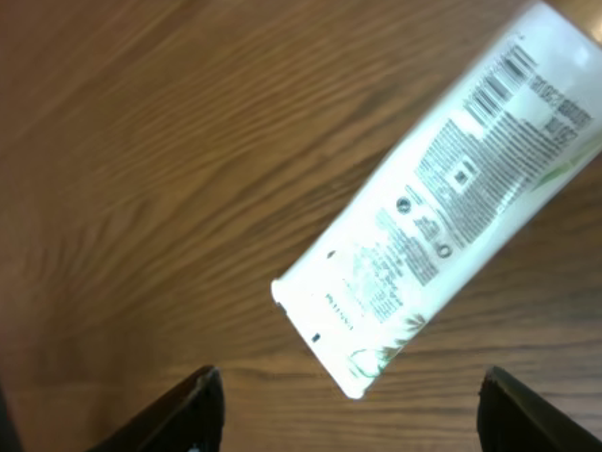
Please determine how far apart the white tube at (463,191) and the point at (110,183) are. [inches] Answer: about 10.3 in
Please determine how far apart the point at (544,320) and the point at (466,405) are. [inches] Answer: about 2.3 in
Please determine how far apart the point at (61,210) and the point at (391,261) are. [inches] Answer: about 11.6 in
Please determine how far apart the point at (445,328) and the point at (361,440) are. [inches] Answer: about 3.5 in
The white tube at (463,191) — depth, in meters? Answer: about 0.152 m
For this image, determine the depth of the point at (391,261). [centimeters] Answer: about 18.1 cm
